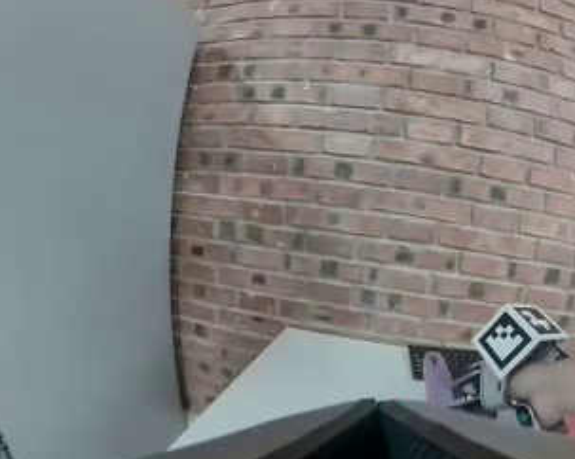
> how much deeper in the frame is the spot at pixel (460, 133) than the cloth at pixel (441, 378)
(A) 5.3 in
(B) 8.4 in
B
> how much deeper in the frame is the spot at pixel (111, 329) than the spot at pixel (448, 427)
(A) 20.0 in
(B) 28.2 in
A
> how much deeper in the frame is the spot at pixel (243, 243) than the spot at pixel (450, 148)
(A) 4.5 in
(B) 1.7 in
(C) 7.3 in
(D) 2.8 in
C
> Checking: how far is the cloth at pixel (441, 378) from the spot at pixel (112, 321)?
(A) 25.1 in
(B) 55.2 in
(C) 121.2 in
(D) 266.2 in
A
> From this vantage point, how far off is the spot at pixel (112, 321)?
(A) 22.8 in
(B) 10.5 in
A
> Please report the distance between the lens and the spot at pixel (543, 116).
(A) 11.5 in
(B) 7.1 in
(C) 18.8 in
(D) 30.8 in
C
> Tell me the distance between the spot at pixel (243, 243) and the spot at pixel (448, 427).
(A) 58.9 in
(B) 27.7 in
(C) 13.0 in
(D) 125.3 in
B
